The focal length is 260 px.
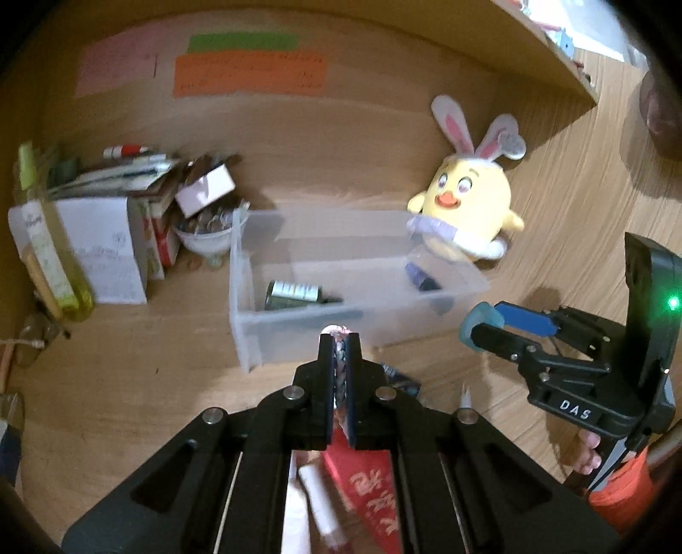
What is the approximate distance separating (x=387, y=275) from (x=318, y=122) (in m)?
0.244

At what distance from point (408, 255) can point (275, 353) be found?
265 millimetres

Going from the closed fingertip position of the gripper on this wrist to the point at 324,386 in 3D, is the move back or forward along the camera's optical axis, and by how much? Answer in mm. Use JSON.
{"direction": "back", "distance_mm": 51}

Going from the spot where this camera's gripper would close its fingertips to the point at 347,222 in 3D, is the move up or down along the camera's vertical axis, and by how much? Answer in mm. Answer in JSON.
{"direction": "up", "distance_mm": 104}

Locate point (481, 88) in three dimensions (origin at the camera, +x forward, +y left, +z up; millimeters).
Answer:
(337, -260, 344)

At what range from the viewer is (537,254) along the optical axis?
13.31 inches

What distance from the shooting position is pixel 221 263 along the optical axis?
32.0 centimetres

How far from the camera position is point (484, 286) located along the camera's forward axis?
0.835 feet

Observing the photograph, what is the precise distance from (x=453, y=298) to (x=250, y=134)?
1.089 feet

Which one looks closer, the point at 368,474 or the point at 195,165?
the point at 368,474

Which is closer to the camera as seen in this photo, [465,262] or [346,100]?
[465,262]

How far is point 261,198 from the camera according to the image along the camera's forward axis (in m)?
0.381

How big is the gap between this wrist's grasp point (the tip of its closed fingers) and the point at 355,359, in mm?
35

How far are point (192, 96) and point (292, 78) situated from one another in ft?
0.456

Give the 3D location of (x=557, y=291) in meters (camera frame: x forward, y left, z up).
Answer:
(0.303, -0.337, -0.025)

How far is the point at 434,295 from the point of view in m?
0.228

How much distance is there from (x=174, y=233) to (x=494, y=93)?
1.938 feet

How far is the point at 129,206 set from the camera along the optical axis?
0.183 meters

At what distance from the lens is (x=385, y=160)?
1.321ft

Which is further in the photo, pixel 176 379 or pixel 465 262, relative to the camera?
pixel 465 262

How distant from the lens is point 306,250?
34.4cm

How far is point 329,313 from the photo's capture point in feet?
0.647

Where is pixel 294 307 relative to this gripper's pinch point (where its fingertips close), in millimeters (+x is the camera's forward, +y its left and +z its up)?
(98, 41, 7)

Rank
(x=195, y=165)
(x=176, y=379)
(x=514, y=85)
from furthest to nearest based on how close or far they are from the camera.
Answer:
(x=514, y=85) > (x=195, y=165) > (x=176, y=379)

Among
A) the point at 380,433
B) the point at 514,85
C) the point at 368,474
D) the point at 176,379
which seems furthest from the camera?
the point at 514,85

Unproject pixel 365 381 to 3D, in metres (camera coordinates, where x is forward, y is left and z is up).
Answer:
(0.084, -0.009, -0.036)

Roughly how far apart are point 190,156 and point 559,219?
1.816 feet
